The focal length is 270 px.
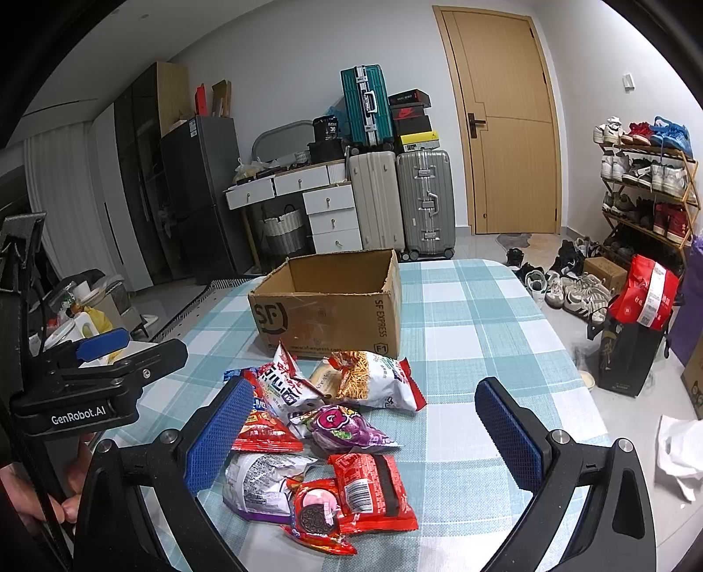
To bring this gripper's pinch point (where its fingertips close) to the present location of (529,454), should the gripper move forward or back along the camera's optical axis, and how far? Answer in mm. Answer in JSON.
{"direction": "back", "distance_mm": 70}

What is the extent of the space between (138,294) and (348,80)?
3.138m

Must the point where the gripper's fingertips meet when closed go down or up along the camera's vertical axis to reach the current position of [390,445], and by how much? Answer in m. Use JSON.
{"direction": "down", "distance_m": 0.094}

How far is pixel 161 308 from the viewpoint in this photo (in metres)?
1.886

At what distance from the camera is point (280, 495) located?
174 millimetres

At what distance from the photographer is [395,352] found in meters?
0.340

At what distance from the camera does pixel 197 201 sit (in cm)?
175.1

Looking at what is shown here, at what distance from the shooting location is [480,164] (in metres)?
1.893

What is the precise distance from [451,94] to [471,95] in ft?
0.556

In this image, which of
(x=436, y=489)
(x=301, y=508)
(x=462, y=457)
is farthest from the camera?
(x=462, y=457)

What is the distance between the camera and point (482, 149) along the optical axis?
1822 mm

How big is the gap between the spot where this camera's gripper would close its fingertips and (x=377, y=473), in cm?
11.4

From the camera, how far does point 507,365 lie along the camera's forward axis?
30.2cm

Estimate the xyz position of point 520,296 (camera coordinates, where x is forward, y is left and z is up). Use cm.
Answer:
(43.1, -28.3, 1.2)

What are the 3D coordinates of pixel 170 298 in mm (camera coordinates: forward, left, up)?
(2046, 1816, 44)

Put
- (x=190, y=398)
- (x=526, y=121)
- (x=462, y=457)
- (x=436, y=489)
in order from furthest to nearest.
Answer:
(x=526, y=121)
(x=190, y=398)
(x=462, y=457)
(x=436, y=489)

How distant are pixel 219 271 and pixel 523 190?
2.757 m

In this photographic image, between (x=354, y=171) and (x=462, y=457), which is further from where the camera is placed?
(x=354, y=171)

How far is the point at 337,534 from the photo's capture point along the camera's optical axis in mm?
144

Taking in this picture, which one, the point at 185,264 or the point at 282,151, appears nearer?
the point at 282,151

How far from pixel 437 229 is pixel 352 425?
168.0 cm

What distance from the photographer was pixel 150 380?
0.113m

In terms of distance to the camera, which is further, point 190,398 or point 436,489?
point 190,398

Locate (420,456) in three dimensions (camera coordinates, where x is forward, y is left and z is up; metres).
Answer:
(0.224, -0.054, -0.146)

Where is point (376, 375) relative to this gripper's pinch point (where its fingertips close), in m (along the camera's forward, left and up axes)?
(0.127, -0.011, -0.033)

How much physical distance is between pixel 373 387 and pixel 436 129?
87.34 inches

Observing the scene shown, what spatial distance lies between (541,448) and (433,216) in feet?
5.808
